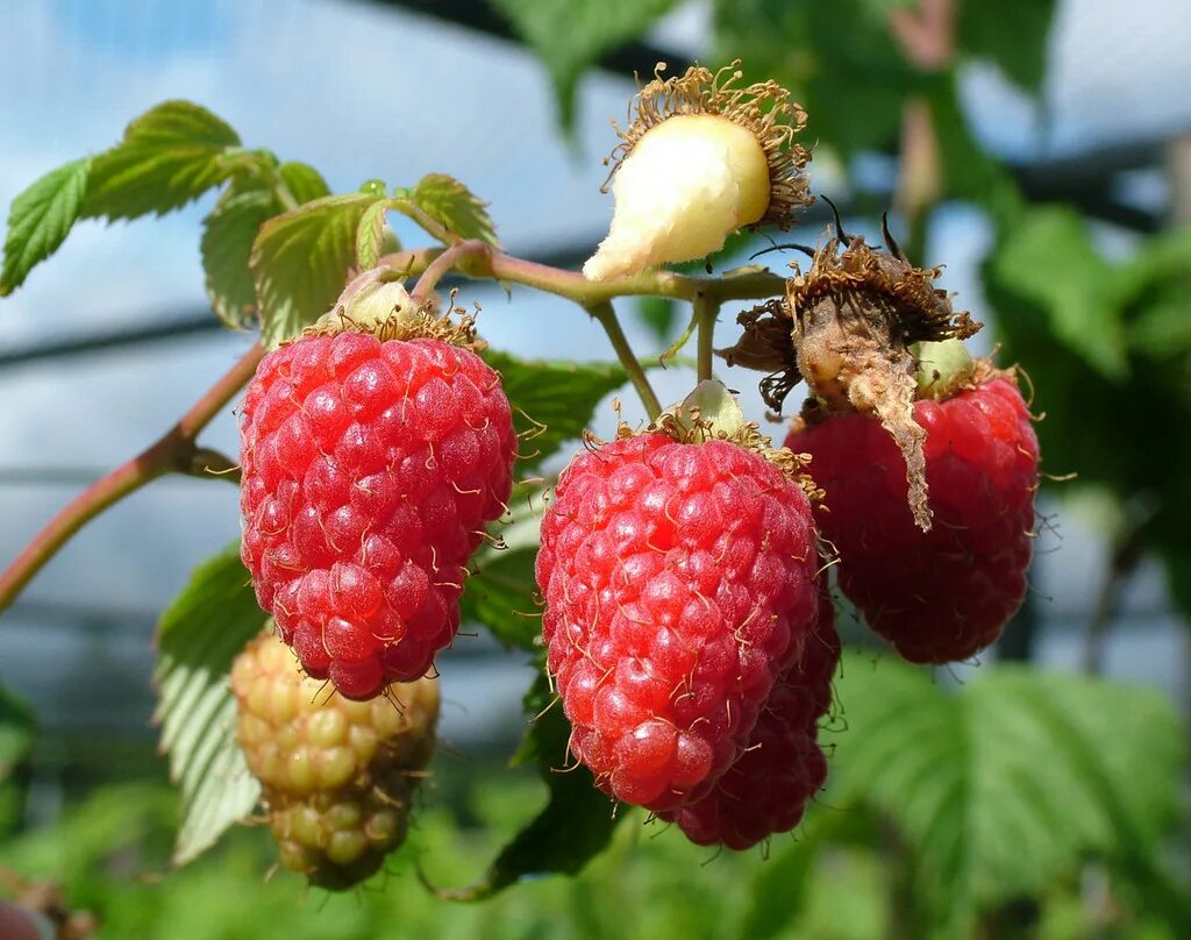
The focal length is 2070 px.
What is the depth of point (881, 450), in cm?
14.7
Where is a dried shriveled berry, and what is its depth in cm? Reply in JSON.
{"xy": [854, 341], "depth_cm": 13.7}
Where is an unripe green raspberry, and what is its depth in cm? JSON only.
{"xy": [332, 762], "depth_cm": 17.6}
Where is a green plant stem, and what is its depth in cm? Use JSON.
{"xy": [600, 291], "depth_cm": 14.7}
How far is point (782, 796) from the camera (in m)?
0.14
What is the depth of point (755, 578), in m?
0.13
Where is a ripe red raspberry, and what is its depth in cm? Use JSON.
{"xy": [674, 607], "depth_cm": 13.1}
